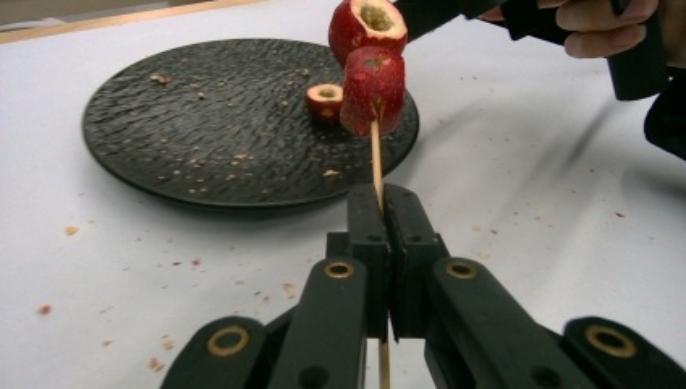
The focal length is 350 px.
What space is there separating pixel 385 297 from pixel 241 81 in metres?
0.24

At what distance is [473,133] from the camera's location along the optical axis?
0.886 feet

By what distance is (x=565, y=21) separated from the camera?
19.6 cm

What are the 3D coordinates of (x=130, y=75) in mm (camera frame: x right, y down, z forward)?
(-148, -83, 241)

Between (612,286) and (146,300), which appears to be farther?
(612,286)

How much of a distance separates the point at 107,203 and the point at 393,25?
168 millimetres

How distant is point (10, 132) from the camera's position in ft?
0.72

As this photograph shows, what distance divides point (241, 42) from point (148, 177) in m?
0.18

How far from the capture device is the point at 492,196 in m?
0.22

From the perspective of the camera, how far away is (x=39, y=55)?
0.29 m

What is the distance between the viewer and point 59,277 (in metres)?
0.15

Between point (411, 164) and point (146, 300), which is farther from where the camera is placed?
point (411, 164)

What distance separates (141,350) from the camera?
133 mm

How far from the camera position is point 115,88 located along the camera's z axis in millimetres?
228

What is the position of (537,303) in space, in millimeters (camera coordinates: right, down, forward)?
(91, 51, 164)

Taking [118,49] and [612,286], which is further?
[118,49]

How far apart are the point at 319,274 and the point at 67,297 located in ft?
0.45
